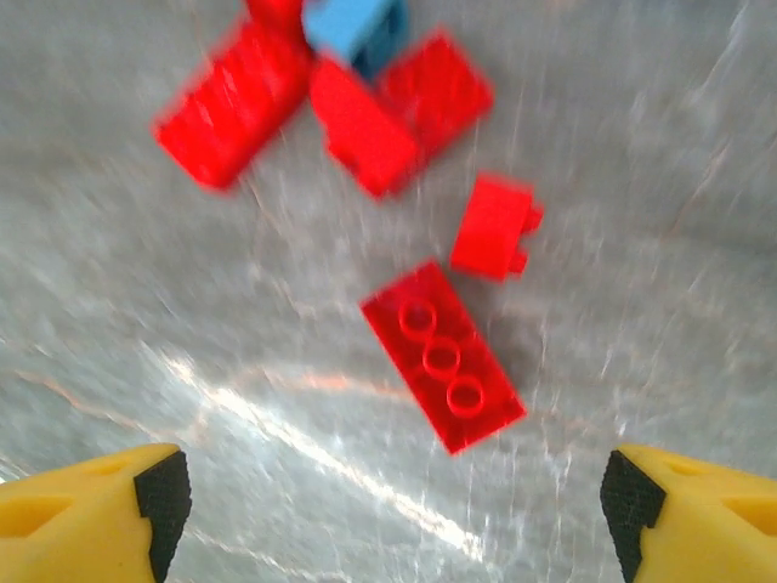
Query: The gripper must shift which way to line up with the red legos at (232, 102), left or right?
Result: left
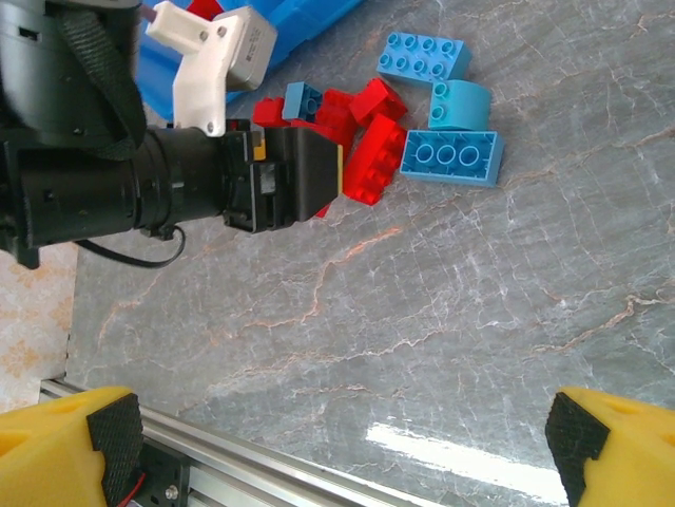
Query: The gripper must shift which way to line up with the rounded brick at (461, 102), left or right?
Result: right
